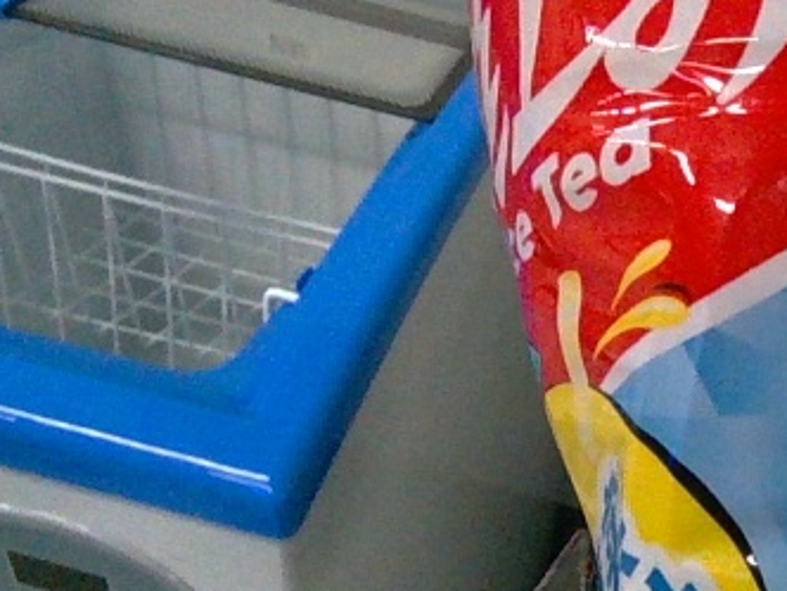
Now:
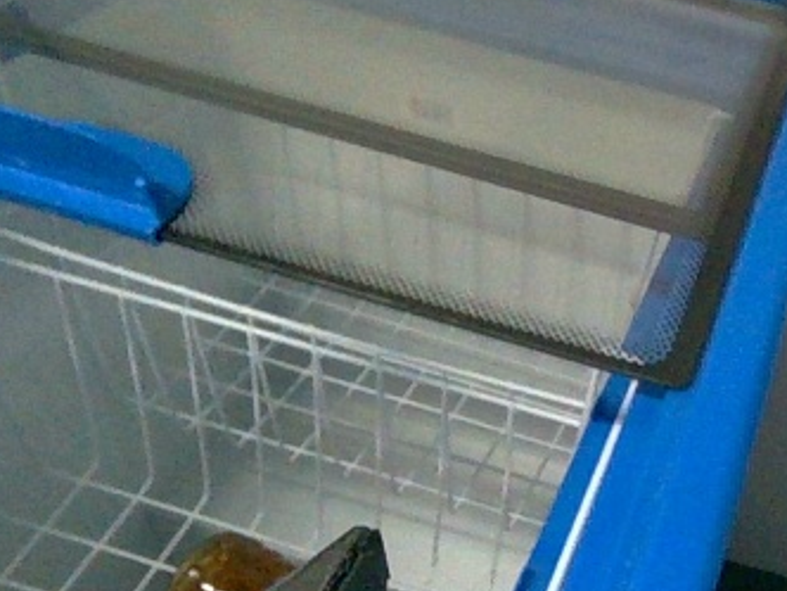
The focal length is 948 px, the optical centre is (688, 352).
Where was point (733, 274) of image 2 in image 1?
hidden
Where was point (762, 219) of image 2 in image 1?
hidden
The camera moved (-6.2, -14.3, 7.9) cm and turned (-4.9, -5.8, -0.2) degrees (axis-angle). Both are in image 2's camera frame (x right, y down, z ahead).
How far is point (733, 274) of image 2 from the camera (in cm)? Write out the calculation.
In image 1: hidden, so can't triangulate
Depth by eye ≈ 36.1 cm
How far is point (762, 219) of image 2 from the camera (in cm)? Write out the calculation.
In image 1: hidden, so can't triangulate
Depth by eye ≈ 37.9 cm
